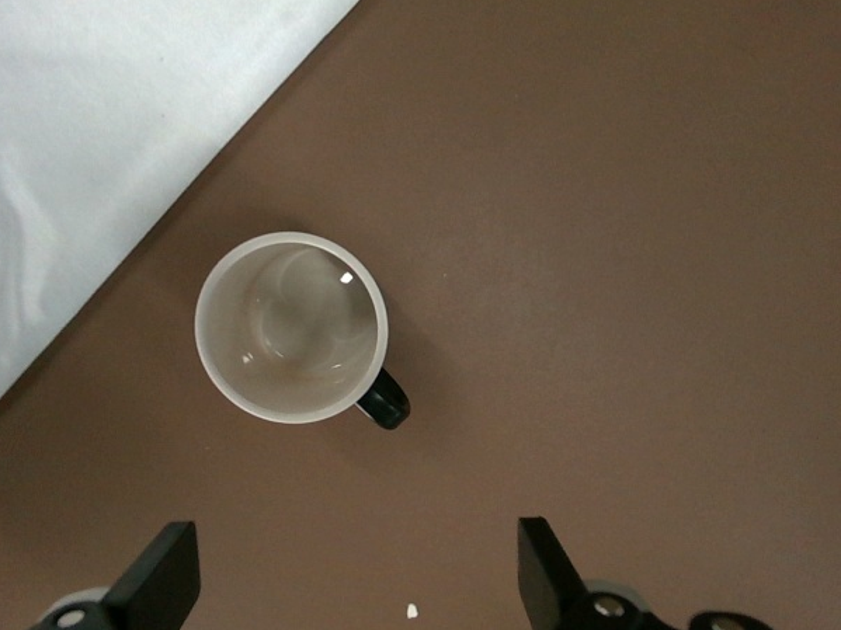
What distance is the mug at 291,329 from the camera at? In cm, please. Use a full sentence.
The mug at 291,329 lies at roughly 35.2 cm from the camera.
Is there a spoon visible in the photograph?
No, there is no spoon visible in the photograph.
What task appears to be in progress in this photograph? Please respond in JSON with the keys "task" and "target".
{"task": "approaching an object, possibly to grasp it", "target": "mug"}
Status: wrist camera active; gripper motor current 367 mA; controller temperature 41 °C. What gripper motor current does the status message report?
The reported gripper motor current is 367 mA.
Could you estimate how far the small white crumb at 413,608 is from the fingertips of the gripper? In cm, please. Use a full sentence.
Distance from the claw tips to the small white crumb at 413,608 is estimated at 25.1 cm.
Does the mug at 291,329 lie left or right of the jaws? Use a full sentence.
To center on the mug at 291,329, the arm must translate left.
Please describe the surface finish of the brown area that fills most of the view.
Plain and mostly smooth
